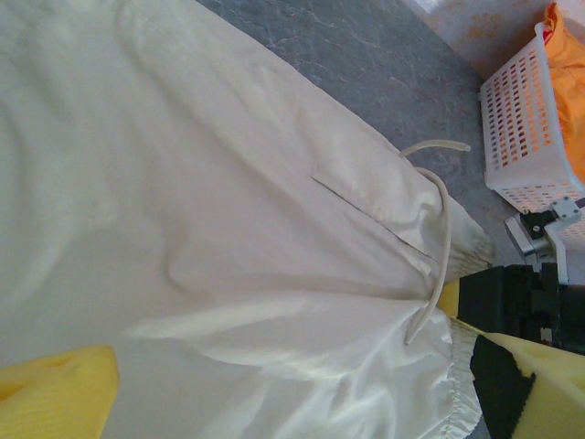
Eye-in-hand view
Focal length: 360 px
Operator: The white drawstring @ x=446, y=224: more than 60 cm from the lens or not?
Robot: No
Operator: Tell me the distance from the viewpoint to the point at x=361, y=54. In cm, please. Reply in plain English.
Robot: The point at x=361, y=54 sits 39.5 cm from the camera.
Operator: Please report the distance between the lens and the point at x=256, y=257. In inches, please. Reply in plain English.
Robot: The point at x=256, y=257 lies at roughly 9.7 in from the camera.
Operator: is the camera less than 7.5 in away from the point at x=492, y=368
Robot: Yes
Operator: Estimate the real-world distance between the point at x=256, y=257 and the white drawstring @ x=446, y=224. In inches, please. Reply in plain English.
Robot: The white drawstring @ x=446, y=224 lies at a distance from the point at x=256, y=257 of about 7.7 in.
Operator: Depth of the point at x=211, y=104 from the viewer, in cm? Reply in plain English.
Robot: The point at x=211, y=104 sits 25.3 cm from the camera.
